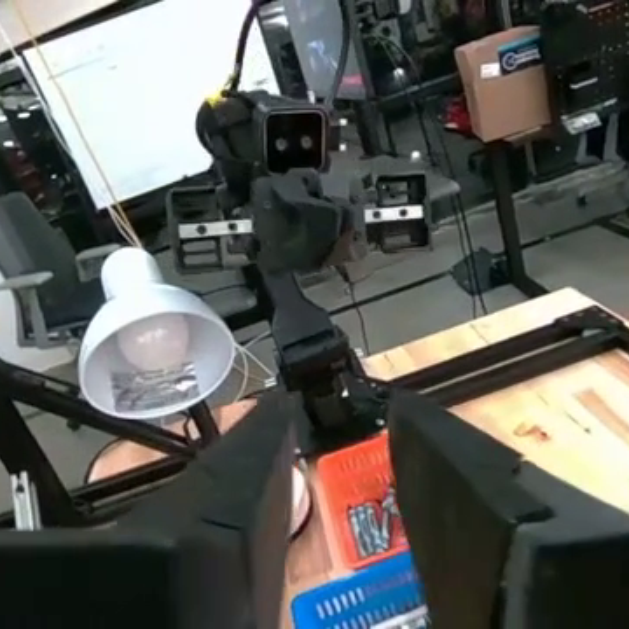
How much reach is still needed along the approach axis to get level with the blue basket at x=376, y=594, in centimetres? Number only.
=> 24.6
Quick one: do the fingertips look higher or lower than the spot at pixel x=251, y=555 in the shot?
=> Higher.
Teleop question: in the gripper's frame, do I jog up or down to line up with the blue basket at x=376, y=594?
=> down
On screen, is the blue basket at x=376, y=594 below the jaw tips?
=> Yes.
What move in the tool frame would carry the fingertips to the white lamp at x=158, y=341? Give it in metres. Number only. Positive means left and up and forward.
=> [0.129, -0.136, 0.350]
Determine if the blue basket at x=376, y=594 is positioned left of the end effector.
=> No.
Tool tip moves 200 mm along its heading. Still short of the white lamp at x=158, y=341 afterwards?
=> Yes.
